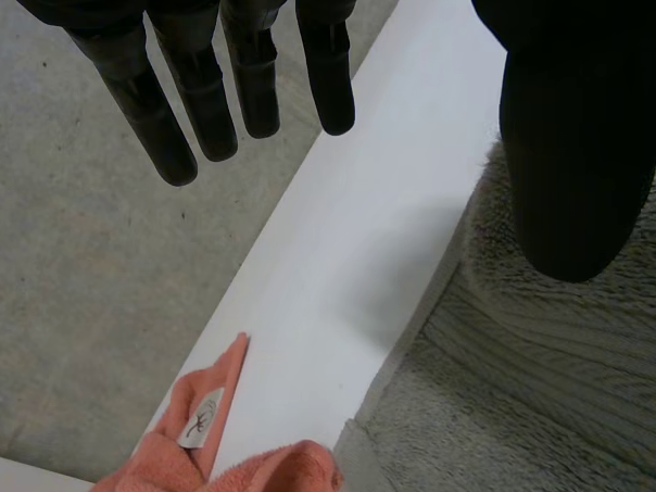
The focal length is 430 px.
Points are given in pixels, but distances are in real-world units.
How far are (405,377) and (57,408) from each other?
53.1 cm

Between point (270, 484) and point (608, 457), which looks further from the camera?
point (270, 484)

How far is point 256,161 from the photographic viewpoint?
58.7 centimetres

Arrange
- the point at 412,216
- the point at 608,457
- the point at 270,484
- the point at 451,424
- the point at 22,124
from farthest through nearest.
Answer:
the point at 22,124
the point at 412,216
the point at 270,484
the point at 451,424
the point at 608,457

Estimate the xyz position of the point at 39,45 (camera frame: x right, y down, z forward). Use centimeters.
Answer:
(-32.9, -23.0, 48.4)

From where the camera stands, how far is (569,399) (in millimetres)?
128

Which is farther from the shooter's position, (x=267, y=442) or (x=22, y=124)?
(x=22, y=124)

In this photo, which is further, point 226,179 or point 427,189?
point 226,179

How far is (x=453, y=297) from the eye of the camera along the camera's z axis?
0.628ft

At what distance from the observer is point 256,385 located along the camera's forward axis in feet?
1.056

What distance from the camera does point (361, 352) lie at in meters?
0.231

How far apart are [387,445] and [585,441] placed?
8.2 centimetres

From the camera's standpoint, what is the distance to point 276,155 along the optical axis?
596 mm

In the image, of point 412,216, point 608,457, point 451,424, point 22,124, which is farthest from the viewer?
point 22,124

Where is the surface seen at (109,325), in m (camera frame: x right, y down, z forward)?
(-0.281, 0.102, 0.545)

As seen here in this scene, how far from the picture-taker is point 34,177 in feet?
1.629

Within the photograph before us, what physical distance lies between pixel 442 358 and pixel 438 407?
0.81 inches

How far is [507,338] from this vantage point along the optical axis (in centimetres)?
15.6

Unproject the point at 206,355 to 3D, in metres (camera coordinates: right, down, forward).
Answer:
(-0.142, 0.128, 0.497)

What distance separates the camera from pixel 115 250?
537 millimetres

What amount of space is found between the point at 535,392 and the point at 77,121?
55.5 centimetres

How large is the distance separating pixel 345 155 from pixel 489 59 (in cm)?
18.3

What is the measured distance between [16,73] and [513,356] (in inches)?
22.87
